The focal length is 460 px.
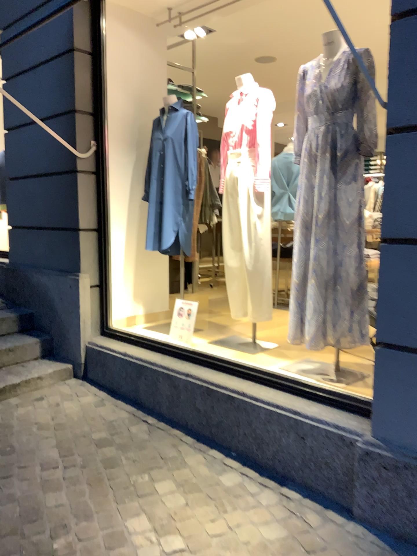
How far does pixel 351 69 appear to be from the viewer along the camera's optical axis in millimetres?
2266

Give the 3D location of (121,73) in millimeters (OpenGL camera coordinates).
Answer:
(-634, 1459, -3412)

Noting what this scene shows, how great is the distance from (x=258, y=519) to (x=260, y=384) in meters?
0.68

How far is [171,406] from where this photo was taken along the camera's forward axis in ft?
8.98

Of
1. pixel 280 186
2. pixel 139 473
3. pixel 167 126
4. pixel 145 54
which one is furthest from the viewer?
pixel 280 186

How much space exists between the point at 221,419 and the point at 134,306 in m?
1.55

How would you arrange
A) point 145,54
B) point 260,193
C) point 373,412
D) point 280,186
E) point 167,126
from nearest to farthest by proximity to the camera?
point 373,412, point 260,193, point 167,126, point 145,54, point 280,186

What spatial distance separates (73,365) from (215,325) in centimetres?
110

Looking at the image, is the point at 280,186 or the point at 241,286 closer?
the point at 241,286

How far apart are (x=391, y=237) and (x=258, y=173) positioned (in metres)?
1.26

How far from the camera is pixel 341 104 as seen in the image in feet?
7.59

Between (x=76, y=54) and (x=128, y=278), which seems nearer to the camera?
(x=76, y=54)

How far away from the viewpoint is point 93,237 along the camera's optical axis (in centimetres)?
332

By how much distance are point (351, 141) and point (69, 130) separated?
6.93 feet

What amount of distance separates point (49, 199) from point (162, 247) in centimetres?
97

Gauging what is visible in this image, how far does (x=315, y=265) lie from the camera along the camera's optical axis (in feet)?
7.98

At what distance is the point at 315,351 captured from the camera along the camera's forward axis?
283cm

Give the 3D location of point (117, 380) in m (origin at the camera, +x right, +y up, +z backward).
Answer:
(-0.60, -0.72, -3.09)

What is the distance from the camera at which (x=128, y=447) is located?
2.41m

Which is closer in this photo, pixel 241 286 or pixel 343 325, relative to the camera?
pixel 343 325

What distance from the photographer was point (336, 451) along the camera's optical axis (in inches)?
77.6

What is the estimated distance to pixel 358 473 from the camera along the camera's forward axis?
1892 millimetres

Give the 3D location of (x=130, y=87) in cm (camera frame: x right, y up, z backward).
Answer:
(-58, 139, -348)
